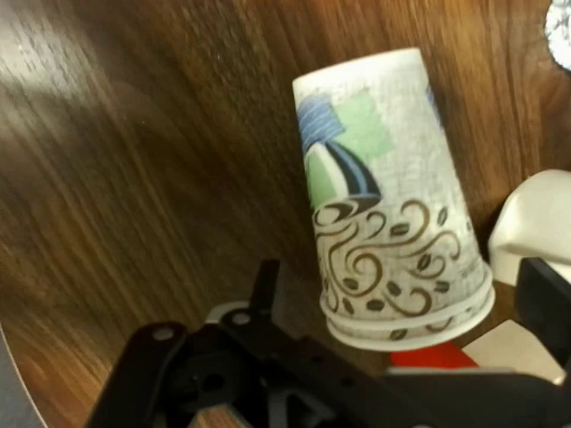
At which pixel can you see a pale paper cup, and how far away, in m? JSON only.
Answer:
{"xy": [392, 208], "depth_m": 0.170}

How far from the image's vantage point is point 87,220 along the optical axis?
21.9cm

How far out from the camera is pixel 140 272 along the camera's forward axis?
234 millimetres

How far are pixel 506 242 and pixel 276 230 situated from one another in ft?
0.445

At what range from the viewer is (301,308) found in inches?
10.49

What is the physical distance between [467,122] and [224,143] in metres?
0.148

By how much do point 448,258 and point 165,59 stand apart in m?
0.154

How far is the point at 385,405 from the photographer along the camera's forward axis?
7.5 cm

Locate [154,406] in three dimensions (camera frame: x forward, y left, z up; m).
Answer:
(0.087, 0.025, -0.038)

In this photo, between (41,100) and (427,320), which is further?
(41,100)

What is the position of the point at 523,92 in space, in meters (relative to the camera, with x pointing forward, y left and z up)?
(0.265, -0.150, 0.077)

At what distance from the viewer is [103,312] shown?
234mm

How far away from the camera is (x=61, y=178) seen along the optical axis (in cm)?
21.1

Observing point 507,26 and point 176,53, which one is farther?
point 507,26

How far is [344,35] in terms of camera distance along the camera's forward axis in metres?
0.226

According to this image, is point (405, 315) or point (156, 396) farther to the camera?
point (405, 315)

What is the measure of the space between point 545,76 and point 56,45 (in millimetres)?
272

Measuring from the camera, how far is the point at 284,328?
0.268 m
